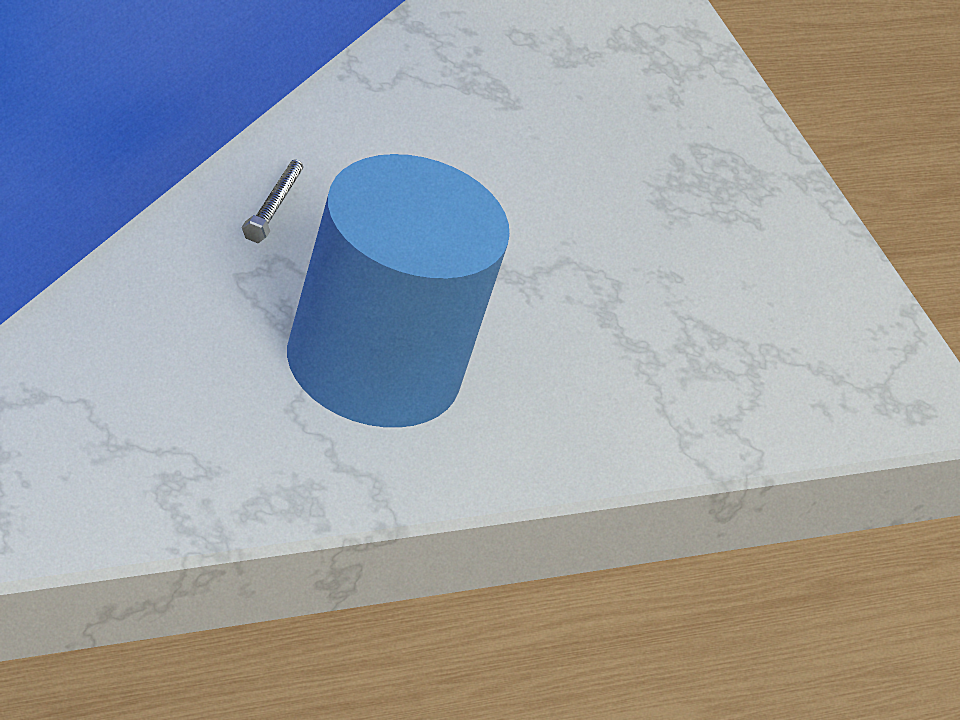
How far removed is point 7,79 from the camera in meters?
0.639

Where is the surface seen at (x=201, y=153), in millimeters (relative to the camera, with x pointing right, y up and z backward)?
(-74, 55, -767)

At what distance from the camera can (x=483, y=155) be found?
80.7 centimetres

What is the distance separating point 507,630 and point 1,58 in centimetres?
98.7

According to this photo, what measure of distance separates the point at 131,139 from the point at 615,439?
144 mm

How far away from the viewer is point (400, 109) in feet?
2.668

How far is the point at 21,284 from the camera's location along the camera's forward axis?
70.6 centimetres

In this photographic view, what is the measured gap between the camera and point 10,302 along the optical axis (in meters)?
0.706

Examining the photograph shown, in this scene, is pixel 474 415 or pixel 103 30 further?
pixel 474 415

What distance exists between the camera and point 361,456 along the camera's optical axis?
27.86 inches

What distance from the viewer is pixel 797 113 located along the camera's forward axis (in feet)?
6.605

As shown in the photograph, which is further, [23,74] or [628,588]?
[628,588]

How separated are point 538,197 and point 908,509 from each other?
13.3 cm

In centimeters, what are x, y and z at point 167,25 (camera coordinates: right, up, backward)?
(-7.6, 8.2, -70.3)

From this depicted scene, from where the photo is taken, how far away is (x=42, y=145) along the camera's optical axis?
67.4cm

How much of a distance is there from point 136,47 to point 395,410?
109 mm
